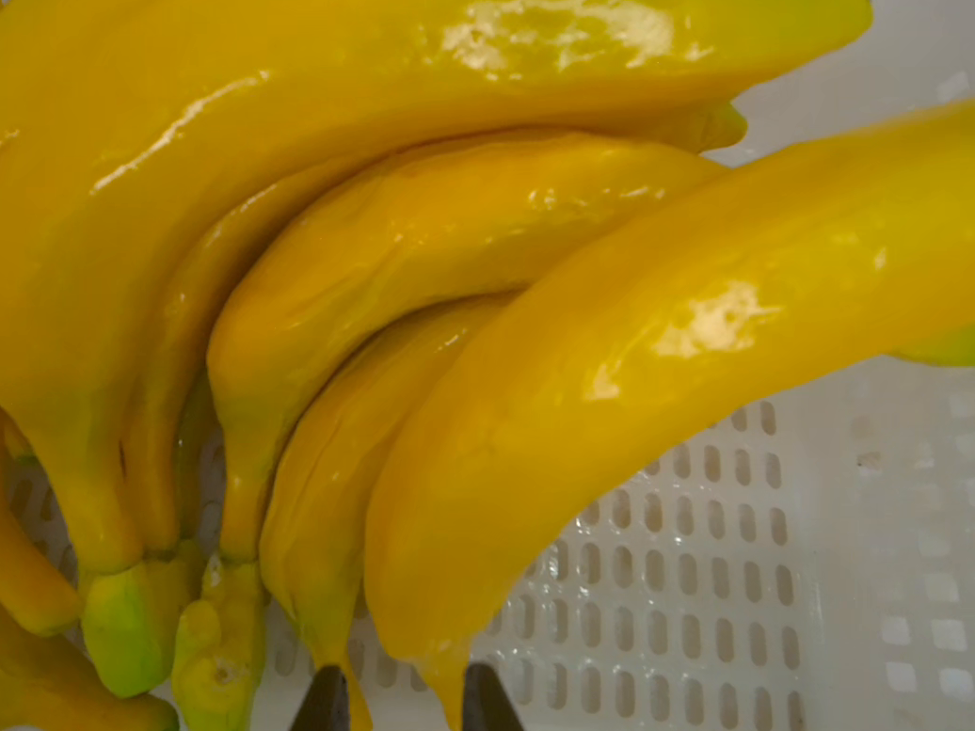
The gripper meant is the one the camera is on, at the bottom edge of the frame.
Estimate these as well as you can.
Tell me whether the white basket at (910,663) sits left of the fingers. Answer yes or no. no
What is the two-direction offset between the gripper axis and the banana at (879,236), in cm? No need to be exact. right 7cm, up 6cm
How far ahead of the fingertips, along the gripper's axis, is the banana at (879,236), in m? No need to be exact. ~0.03m
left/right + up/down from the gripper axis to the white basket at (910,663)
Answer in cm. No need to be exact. right 13cm, down 5cm
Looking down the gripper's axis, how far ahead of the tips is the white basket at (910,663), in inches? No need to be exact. ~2in
